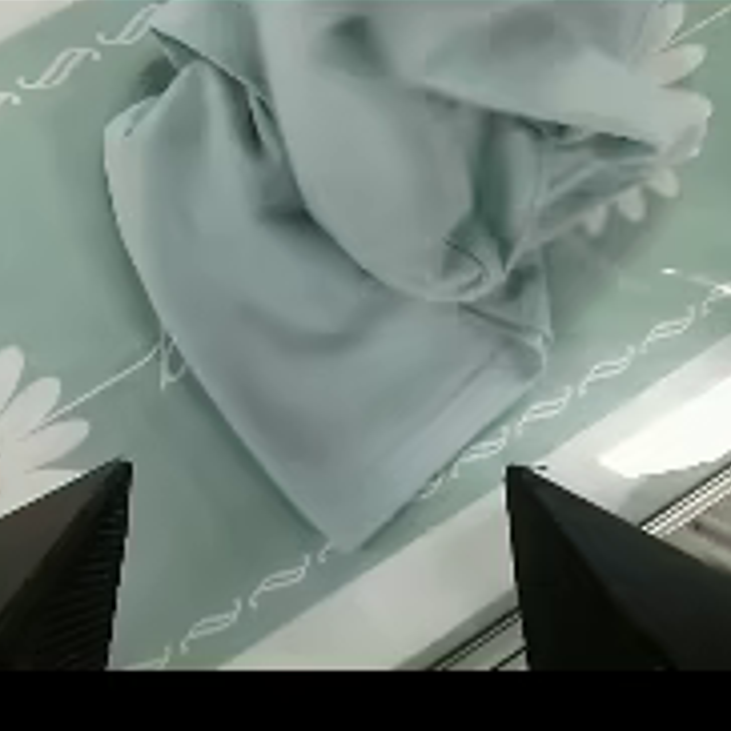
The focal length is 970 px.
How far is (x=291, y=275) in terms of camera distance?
397 millimetres

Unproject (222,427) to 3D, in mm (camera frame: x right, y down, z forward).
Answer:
(-59, 26, 398)

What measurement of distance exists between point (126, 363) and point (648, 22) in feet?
0.889

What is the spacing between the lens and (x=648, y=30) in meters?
0.428

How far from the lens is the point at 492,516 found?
17.13 inches

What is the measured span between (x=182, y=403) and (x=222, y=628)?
9.9cm

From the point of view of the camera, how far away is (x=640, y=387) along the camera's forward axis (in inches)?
17.58

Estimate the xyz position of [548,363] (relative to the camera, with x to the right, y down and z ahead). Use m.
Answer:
(0.081, -0.001, 0.433)

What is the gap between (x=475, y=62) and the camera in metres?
0.408

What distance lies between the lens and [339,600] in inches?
16.60

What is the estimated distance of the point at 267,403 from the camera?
0.401m

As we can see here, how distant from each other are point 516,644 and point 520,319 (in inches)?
5.86

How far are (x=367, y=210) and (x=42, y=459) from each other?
16.6 cm

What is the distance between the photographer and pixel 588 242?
431 millimetres

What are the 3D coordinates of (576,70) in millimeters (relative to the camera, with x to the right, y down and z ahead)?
(92, -129, 421)

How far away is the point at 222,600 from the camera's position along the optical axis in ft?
1.336

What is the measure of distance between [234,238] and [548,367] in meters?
0.151

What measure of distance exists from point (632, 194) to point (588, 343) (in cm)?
6.9
